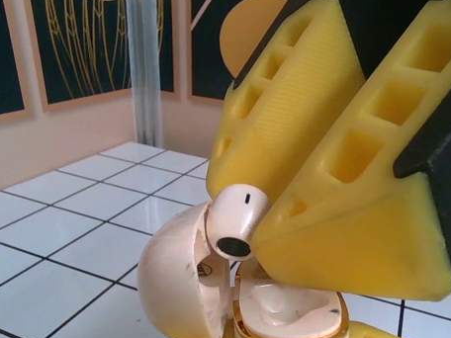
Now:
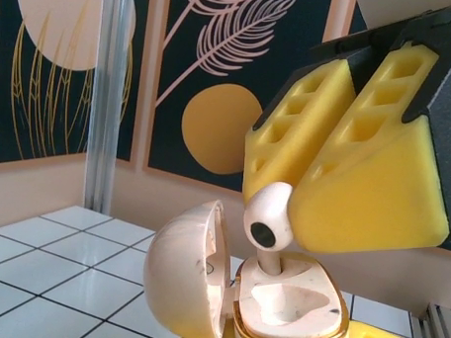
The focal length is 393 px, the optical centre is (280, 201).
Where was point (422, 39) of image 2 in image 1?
moved
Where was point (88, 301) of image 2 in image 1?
[151, 225]
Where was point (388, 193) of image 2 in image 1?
moved
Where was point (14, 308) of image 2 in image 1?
[86, 234]
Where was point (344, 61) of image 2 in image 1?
moved
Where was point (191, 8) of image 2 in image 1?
out of view
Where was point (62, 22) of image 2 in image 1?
out of view
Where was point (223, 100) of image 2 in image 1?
[259, 12]
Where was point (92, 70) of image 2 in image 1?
out of view
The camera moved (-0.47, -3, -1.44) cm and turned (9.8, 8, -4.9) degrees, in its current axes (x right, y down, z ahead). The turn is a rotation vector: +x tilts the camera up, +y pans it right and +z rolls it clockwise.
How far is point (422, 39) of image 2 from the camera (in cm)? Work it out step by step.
Same point in image 1: it moved, so can't triangulate
Depth: about 11.0 cm
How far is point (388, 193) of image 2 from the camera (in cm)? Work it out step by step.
Same point in image 1: it moved, so can't triangulate
Depth: about 9.1 cm
